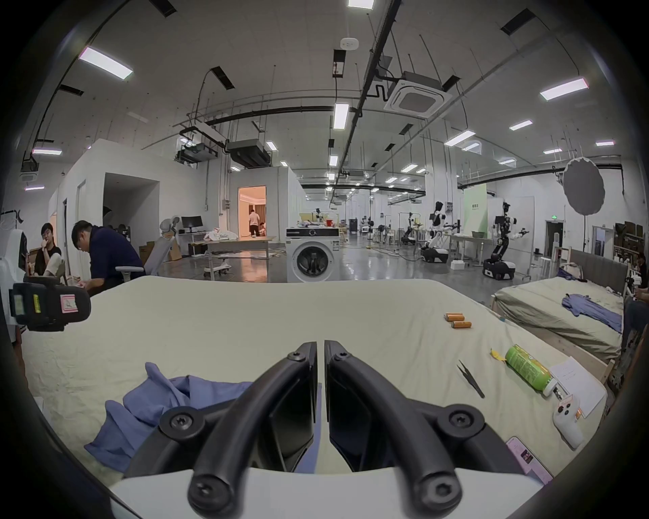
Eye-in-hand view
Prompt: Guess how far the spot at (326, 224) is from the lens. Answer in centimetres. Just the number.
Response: 223.2

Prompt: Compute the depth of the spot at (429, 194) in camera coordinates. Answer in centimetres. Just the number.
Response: 625.9

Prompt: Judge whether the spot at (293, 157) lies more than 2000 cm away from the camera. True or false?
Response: False

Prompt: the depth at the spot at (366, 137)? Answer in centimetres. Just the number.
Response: 758.5

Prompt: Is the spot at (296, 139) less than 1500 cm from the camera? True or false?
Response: True

